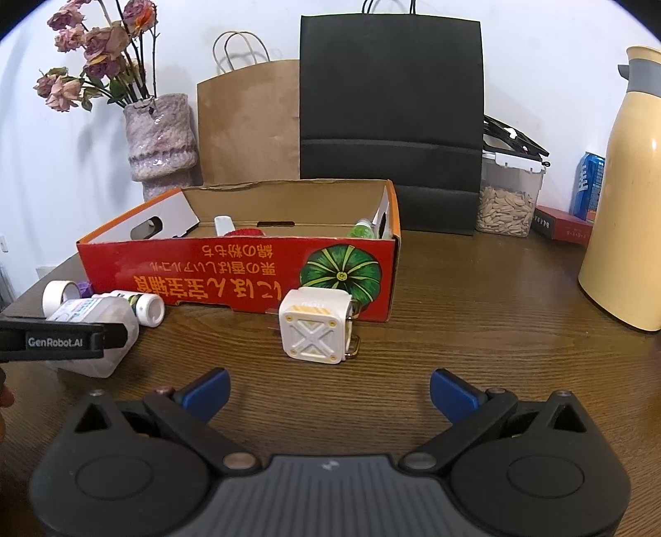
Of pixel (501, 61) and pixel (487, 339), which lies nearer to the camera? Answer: pixel (487, 339)
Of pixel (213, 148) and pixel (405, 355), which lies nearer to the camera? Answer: pixel (405, 355)
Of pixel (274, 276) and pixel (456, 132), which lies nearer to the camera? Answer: pixel (274, 276)
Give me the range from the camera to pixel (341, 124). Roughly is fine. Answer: around 38 centimeters
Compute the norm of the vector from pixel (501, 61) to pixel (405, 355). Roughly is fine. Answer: around 53 centimeters
